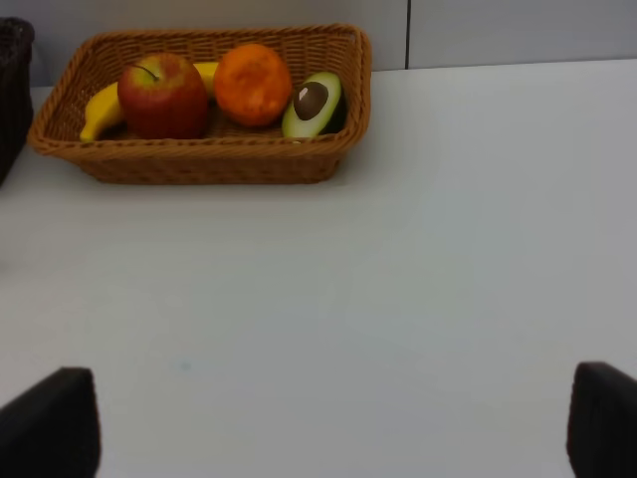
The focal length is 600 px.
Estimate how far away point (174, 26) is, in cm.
63.1
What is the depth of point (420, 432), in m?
0.386
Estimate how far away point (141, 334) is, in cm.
45.3
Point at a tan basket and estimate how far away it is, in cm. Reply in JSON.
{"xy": [200, 164], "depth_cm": 52.0}
